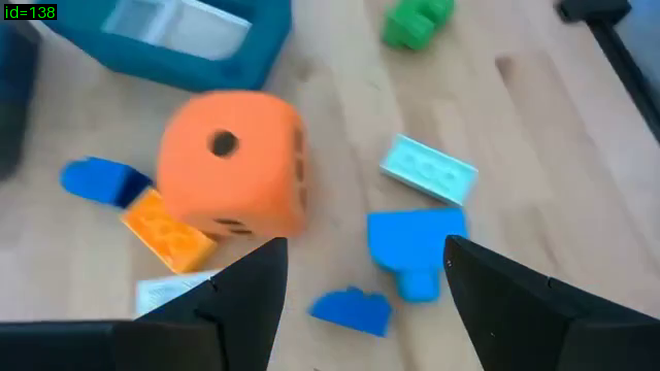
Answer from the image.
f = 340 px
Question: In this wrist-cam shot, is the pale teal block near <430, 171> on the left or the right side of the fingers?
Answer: right

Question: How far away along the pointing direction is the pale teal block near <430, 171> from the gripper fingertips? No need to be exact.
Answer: about 142 millimetres

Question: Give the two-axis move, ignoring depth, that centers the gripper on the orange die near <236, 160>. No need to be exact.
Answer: 65 millimetres to the left; 6 millimetres up

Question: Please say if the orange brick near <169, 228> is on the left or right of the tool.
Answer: left

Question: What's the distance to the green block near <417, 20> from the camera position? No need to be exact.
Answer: about 278 millimetres

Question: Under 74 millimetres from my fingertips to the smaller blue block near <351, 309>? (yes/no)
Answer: no

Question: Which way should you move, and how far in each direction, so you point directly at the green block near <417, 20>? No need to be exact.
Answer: 60 millimetres to the right; 93 millimetres up

